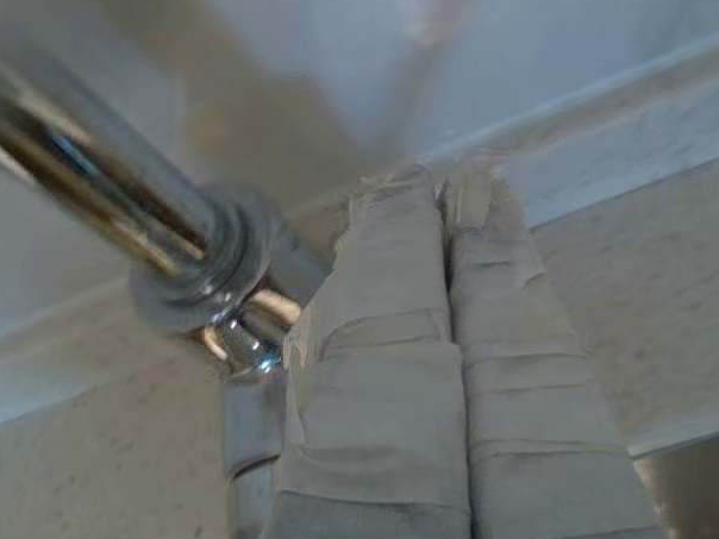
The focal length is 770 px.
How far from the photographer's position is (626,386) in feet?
0.79

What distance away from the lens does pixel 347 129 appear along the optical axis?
0.25 meters

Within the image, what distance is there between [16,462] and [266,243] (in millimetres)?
209

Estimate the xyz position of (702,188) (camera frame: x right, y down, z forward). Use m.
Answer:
(0.115, -0.027, 0.255)

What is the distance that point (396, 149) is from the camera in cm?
25.5

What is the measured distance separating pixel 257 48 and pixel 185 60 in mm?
21

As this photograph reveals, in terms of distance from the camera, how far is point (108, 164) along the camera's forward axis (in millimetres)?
158

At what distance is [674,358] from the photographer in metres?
0.24

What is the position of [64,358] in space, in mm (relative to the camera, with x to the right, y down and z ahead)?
(-120, 36, 313)

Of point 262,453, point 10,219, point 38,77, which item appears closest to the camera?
point 38,77

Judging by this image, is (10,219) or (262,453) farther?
(10,219)

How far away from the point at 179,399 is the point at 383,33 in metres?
0.17

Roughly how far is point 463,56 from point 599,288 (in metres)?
0.09

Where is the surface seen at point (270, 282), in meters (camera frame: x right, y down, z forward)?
(-0.022, 0.003, 0.195)

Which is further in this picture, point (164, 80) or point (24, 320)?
point (24, 320)

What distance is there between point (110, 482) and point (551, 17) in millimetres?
238

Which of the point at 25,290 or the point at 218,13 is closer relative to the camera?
the point at 218,13

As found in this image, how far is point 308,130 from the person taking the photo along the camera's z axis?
0.803 feet

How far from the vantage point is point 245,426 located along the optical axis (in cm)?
20.6

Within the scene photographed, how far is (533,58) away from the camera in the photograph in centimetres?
23.1

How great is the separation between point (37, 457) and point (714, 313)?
0.896ft

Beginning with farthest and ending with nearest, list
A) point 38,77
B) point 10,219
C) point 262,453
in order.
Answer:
point 10,219 > point 262,453 > point 38,77

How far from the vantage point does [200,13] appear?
20.9 centimetres
